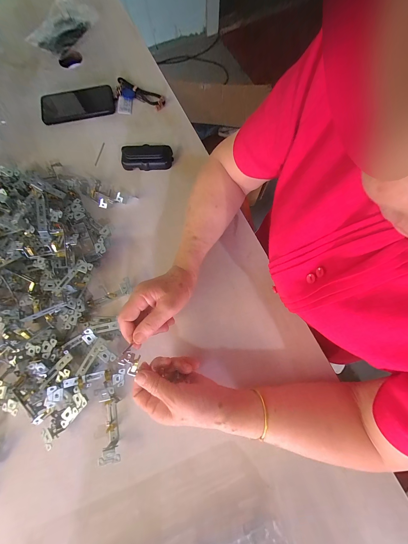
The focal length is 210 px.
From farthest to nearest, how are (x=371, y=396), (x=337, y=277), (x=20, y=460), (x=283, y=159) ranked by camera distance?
(x=20, y=460) > (x=371, y=396) > (x=283, y=159) > (x=337, y=277)

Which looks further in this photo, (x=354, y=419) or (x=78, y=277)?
(x=78, y=277)

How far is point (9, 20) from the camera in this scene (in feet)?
1.92

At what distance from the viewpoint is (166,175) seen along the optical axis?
44.7cm

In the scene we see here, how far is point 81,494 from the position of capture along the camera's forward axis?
32.4cm

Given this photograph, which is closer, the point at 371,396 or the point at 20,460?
the point at 371,396

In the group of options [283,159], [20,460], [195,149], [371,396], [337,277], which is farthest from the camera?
[195,149]

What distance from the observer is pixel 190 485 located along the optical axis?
0.32m

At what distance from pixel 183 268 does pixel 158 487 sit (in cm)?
34.5

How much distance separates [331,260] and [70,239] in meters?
0.41

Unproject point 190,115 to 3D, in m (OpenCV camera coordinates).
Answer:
(-0.070, -0.794, 1.053)

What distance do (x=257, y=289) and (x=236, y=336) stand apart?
0.10m

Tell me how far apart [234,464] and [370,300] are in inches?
12.82

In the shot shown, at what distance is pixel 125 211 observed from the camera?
427 mm

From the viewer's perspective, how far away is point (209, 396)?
0.947ft

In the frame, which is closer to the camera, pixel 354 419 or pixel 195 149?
pixel 354 419

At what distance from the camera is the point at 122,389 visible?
356 mm

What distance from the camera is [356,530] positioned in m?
0.31

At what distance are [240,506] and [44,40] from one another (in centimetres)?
106.0

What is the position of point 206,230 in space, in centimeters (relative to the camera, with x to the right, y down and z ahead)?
(0.5, -7.1, 35.6)

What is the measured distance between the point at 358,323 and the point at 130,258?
36.9 centimetres

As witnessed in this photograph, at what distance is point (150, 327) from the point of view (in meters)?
0.29

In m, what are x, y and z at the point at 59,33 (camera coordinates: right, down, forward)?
(-0.369, -0.611, 0.533)
